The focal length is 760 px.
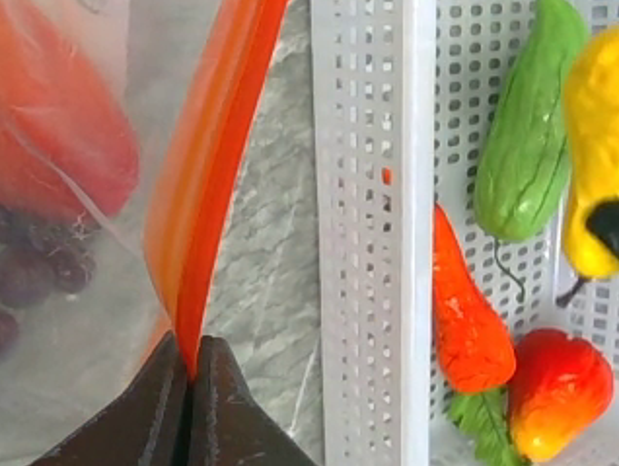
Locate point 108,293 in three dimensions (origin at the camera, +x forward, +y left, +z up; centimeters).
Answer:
(31.7, 8.6, -2.6)

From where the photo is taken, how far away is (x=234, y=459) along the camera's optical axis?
85 mm

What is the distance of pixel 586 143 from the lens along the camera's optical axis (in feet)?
0.884

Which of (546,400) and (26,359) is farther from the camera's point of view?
(546,400)

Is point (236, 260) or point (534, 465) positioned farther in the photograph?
point (534, 465)

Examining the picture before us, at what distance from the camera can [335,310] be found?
14.27 inches

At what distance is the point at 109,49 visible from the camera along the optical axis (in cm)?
30.5

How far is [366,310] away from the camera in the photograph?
0.325 meters

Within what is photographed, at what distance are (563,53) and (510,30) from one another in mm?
40

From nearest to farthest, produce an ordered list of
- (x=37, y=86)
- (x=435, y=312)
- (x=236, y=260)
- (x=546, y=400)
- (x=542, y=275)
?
(x=37, y=86) → (x=236, y=260) → (x=435, y=312) → (x=546, y=400) → (x=542, y=275)

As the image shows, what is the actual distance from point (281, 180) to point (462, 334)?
0.431 ft

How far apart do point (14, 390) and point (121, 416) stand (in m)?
0.226

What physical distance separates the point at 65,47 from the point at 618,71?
0.198 metres

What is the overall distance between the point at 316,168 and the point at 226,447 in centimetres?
29.3

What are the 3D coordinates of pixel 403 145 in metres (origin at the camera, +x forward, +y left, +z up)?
(0.264, -0.031, 0.029)

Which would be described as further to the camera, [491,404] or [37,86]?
[491,404]

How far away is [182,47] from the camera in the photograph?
31.7 centimetres

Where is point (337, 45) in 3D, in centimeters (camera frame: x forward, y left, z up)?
(32.0, -1.1, 7.7)

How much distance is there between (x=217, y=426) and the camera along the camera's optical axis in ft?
0.311

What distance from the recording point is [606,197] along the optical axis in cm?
26.9

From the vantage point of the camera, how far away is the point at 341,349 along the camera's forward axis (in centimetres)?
36.4

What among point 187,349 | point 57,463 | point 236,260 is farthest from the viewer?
point 236,260

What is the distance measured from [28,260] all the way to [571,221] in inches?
8.08
